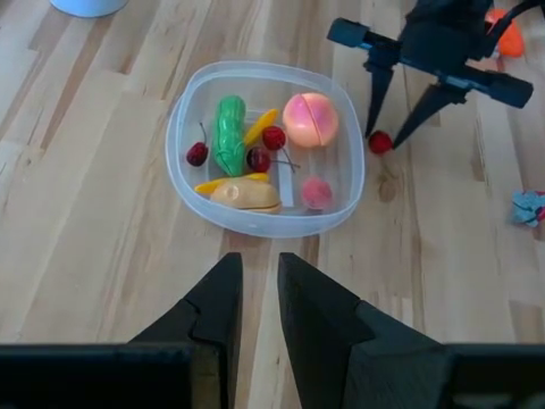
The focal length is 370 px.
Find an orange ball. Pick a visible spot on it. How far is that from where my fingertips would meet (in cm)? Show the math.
Where the fingertips would meet: pixel (267, 272), depth ~ 11.0 cm
Orange ball: pixel (310, 111), depth ~ 33.9 cm
Ahead = object depth - fingertip depth = 33.9 - 11.0 = 22.9 cm
Right of the fingertips ~ 6.1 cm
Down from the fingertips ~ -10.8 cm
Distance = sqrt(ahead**2 + right**2 + down**2) = sqrt(22.9**2 + 6.1**2 + (-10.8)**2) = 26.0 cm
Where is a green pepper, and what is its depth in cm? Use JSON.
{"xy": [228, 148], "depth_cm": 32.8}
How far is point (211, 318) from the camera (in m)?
0.066
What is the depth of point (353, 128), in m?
0.337
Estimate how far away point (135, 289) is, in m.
0.294
